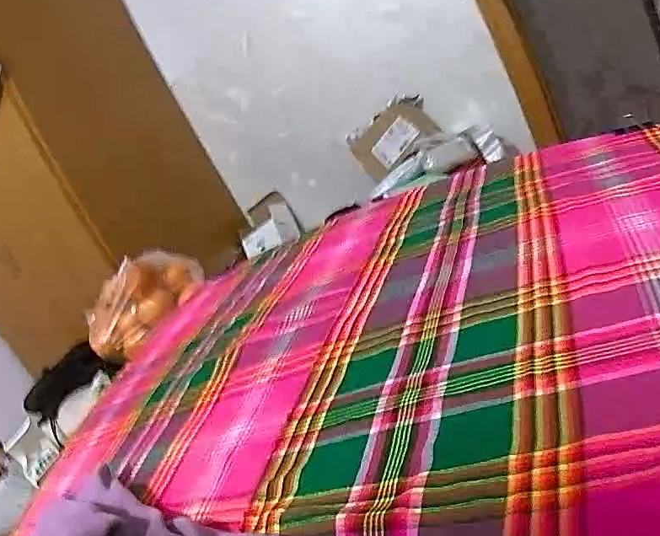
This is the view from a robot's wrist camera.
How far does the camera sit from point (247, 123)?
around 1615 millimetres

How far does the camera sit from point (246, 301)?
around 598 millimetres

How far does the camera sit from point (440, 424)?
around 229 millimetres

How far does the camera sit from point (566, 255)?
around 311 millimetres

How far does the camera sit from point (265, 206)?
around 1662 millimetres

